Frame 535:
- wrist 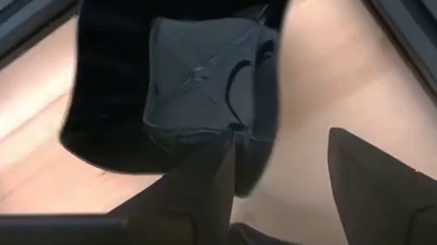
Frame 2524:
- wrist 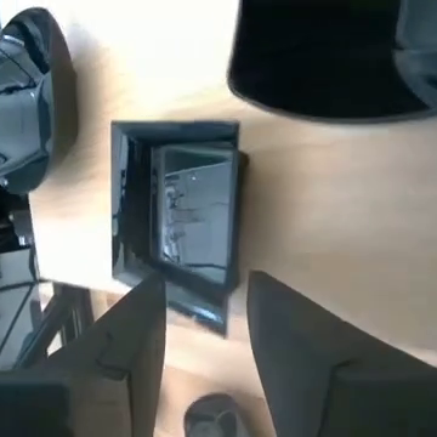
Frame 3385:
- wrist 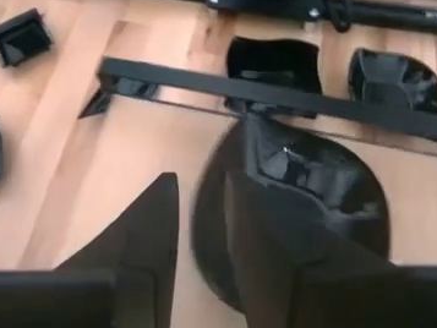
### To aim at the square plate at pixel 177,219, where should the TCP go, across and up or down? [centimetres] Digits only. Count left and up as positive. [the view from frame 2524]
[+0.8, +0.7]

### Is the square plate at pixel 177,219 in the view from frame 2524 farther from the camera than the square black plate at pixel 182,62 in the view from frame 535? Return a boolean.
false

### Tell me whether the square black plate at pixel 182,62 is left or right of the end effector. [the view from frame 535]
left

